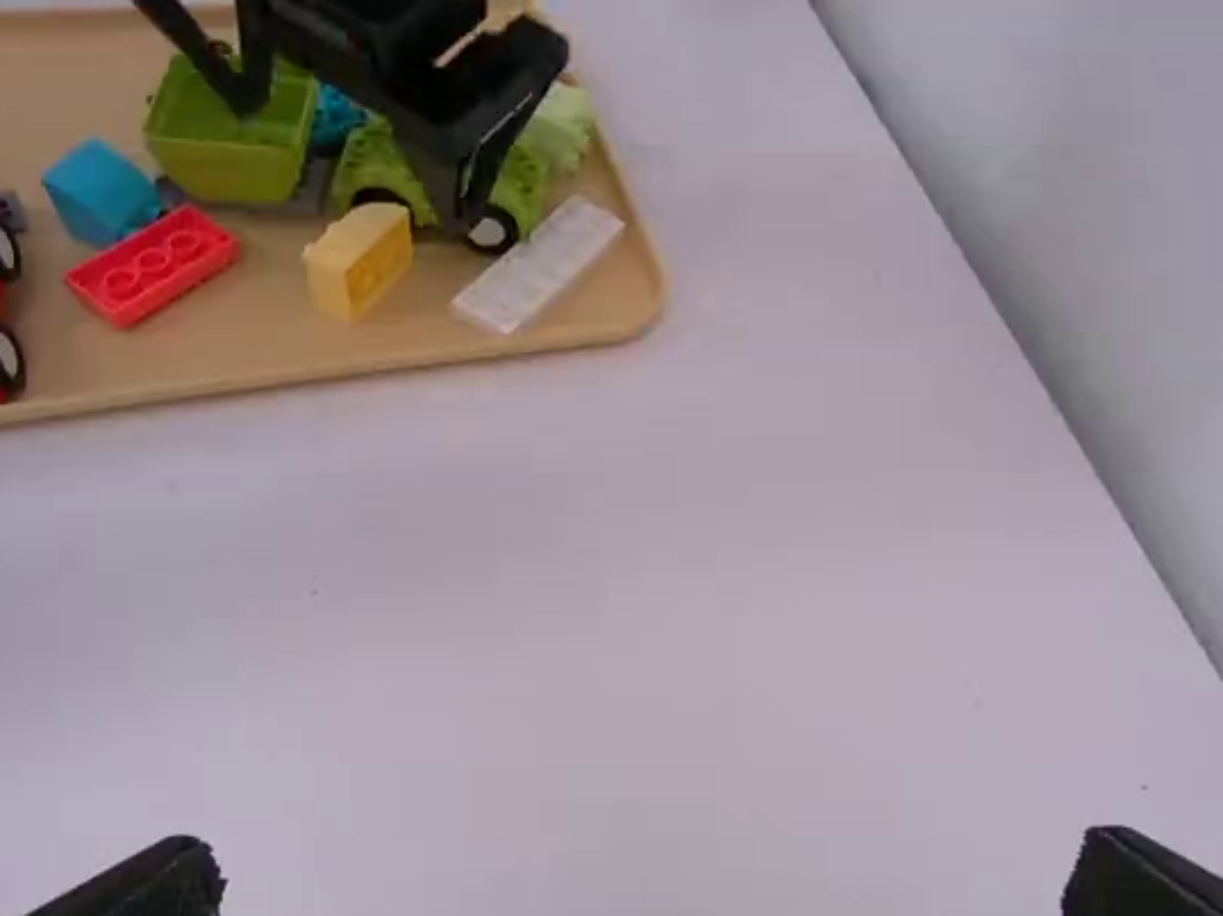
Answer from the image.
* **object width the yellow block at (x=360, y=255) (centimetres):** 3.3
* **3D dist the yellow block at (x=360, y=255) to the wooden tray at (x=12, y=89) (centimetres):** 22.9
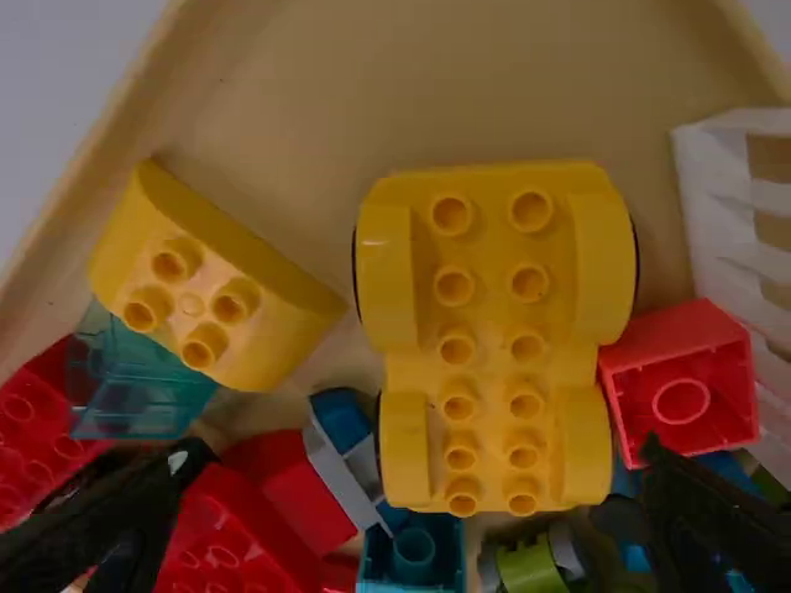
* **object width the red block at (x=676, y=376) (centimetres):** 3.3
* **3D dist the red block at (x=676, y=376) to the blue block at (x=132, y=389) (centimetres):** 13.7
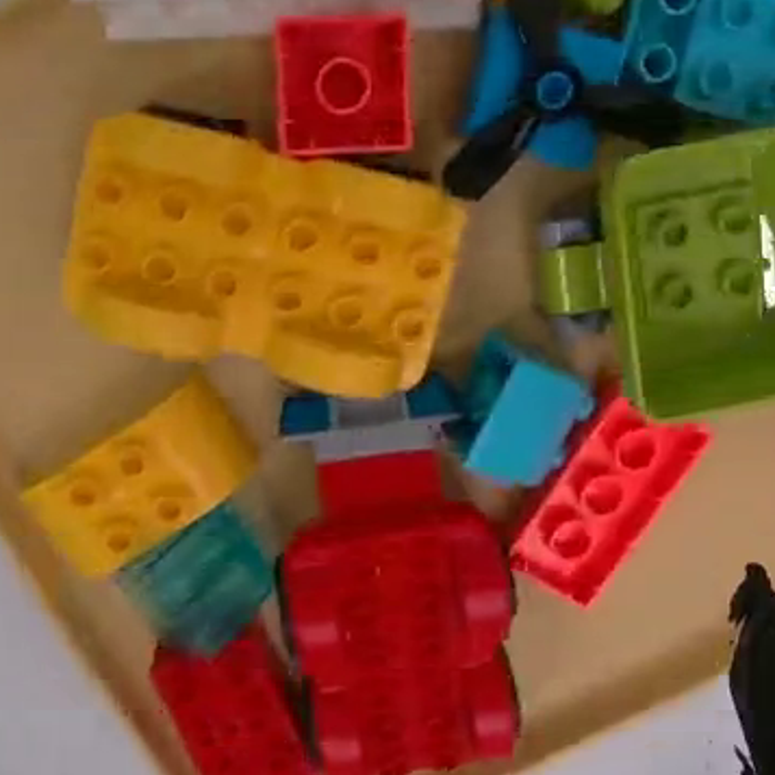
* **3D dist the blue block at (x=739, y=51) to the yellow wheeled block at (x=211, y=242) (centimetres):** 14.1
